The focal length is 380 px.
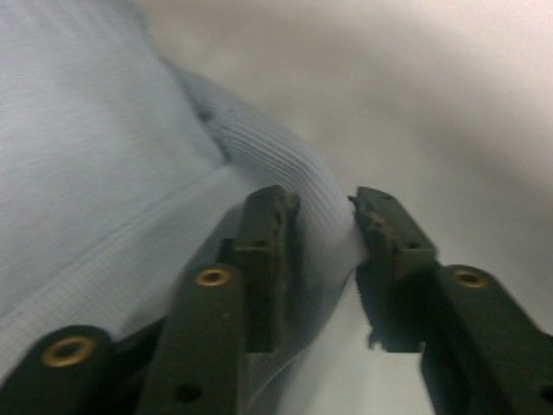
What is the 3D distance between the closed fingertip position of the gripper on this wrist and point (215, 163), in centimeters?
5.0

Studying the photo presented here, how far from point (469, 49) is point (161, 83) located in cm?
16.0

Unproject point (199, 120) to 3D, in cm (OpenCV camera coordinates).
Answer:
(-3.0, -3.4, 14.7)

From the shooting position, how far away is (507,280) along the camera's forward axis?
0.470 feet

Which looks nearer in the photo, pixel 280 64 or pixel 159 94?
pixel 159 94

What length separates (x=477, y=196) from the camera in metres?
0.158

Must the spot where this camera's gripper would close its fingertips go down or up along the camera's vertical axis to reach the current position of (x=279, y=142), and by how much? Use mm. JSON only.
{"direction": "up", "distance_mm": 31}

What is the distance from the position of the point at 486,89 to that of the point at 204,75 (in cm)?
13.9

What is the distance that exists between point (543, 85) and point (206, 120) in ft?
0.585

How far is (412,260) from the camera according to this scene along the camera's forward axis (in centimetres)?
7.6

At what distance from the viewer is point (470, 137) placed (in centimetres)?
17.1

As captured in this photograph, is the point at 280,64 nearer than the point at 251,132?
No

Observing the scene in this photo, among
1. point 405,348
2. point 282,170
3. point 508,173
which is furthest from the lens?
point 508,173

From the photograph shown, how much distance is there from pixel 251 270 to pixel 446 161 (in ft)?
0.396

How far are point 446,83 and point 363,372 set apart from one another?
0.142 metres

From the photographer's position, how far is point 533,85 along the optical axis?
193mm

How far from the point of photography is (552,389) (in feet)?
0.156

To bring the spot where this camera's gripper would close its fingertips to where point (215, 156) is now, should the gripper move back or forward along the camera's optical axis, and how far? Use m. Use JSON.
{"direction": "forward", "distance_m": 0.029}

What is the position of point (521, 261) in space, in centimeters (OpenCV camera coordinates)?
(9.8, 2.2, 14.8)

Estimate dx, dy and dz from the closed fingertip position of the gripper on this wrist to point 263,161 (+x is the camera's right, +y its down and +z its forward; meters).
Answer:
(-0.016, -0.024, 0.023)

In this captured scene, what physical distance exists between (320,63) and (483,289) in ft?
0.449

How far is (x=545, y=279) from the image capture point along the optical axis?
146 millimetres

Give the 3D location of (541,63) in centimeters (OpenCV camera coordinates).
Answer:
(14.7, -8.0, 20.3)

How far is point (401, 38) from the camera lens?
0.630ft

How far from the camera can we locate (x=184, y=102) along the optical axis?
5.82 inches

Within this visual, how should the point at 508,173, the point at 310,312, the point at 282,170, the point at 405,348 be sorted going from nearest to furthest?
the point at 405,348 < the point at 310,312 < the point at 282,170 < the point at 508,173
